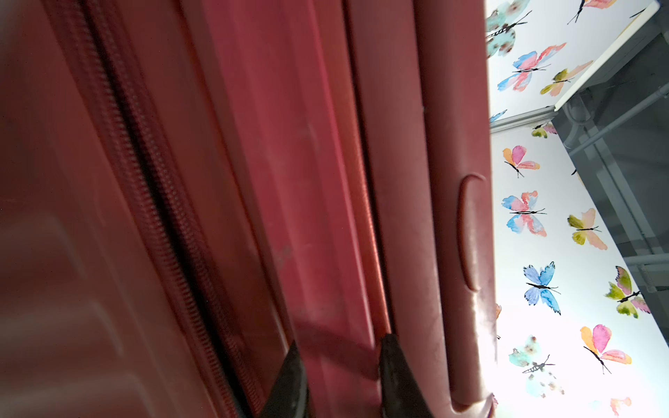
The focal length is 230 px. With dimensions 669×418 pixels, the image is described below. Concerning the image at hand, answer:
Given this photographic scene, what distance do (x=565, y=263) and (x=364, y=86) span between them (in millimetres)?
1013

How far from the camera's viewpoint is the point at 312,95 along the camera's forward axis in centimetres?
6.1

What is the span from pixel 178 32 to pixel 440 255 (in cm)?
11.4

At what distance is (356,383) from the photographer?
0.082 m

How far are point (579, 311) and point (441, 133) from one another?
99.5 cm

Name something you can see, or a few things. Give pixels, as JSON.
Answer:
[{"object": "zippers", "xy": [155, 203]}]

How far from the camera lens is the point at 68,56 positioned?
0.202 feet

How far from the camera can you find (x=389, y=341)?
8.3cm

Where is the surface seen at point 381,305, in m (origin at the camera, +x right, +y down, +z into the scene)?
(0.017, 0.034, 0.092)

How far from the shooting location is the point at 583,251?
755 millimetres

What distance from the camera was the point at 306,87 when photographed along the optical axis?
0.197ft

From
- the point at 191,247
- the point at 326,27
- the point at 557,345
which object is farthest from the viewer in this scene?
the point at 557,345

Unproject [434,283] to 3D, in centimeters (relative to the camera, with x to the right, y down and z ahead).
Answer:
(4.1, 2.8, 10.0)

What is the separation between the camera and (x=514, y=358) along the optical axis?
70.7 cm

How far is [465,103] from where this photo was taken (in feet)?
0.265

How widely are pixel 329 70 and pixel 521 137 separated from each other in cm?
108.6

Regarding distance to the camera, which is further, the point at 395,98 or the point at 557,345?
the point at 557,345

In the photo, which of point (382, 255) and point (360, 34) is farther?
point (382, 255)
